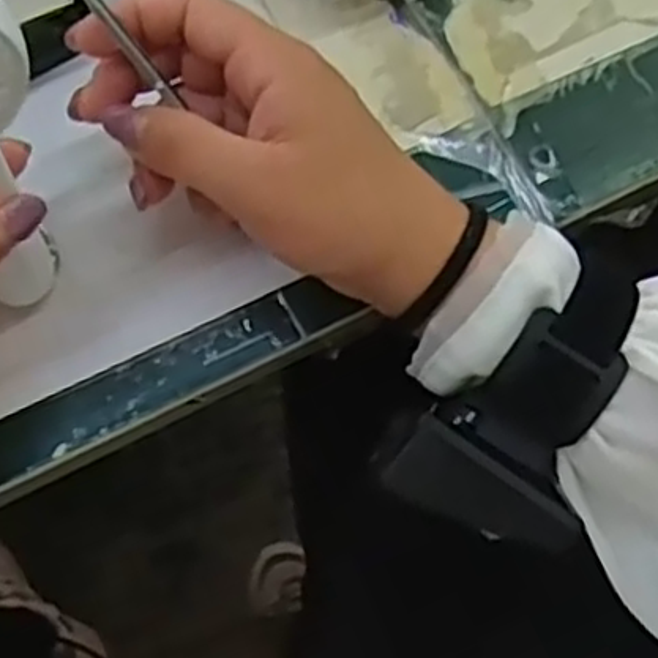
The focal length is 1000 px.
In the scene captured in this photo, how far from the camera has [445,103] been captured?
0.390 metres

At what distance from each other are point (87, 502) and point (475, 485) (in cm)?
77.7

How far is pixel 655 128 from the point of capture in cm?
39.2

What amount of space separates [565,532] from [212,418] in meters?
0.743

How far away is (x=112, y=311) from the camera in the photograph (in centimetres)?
36.3

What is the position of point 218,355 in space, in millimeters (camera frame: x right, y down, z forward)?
(-39, 10, 358)

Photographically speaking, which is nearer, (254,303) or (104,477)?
(254,303)

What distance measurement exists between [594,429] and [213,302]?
13.8 centimetres

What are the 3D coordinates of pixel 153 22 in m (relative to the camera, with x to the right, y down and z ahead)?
(-0.057, -0.100, 0.326)

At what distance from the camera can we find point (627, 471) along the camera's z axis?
0.320 m

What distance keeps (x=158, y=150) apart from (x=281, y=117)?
40mm

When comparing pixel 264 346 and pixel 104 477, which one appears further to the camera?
pixel 104 477

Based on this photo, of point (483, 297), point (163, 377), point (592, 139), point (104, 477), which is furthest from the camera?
point (104, 477)

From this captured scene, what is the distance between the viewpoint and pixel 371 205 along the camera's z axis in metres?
0.314

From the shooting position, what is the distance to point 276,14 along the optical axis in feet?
1.305

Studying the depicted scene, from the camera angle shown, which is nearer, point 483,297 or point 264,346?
point 483,297

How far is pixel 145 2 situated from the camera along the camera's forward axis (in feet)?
1.062

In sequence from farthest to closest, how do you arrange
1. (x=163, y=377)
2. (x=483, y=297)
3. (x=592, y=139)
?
(x=592, y=139) > (x=163, y=377) > (x=483, y=297)

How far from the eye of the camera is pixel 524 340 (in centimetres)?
31.7

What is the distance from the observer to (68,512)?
1.036 meters

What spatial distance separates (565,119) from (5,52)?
0.223 meters

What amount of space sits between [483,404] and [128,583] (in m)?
0.774

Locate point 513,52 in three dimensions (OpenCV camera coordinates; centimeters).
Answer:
(7.3, -11.0, 39.8)
